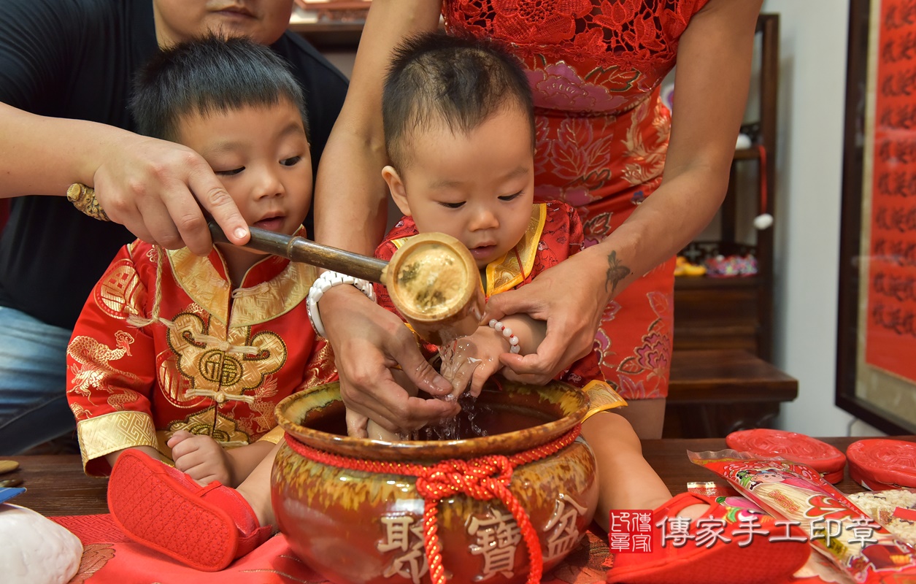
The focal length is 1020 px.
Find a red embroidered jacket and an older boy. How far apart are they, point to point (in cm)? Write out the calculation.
Red embroidered jacket: at (190, 352), depth ~ 100.4 cm
Older boy: at (202, 315), depth ~ 100.8 cm
Difference in the image plane ~ 3.8 cm
Depth difference = 100.8 - 100.4 = 0.4 cm
Distance = sqrt(difference in the image plane**2 + depth difference**2) = sqrt(3.8**2 + 0.4**2) = 3.8 cm
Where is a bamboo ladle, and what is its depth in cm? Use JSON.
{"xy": [408, 274], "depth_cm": 70.6}
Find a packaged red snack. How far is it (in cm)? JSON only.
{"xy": [790, 450], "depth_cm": 89.2}
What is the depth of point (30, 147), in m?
0.888
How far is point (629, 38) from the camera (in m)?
1.005
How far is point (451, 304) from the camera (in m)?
0.694
